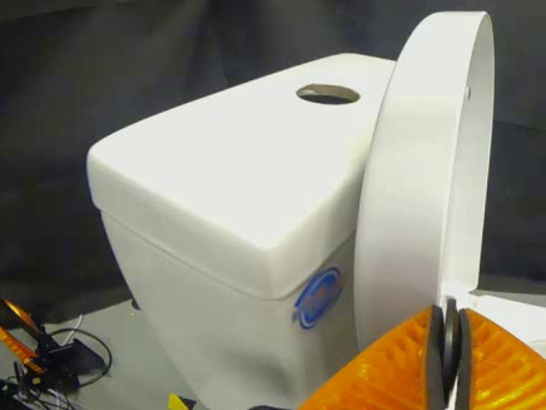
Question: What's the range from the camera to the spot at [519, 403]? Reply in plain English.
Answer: 8.0 centimetres from the camera.

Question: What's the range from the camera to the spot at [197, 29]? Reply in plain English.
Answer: 94.4 centimetres from the camera.

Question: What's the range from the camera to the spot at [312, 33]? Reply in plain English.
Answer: 92.5 centimetres from the camera.

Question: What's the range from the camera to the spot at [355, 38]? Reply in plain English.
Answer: 92.2 centimetres from the camera.

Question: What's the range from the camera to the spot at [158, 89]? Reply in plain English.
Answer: 96.3 centimetres from the camera.

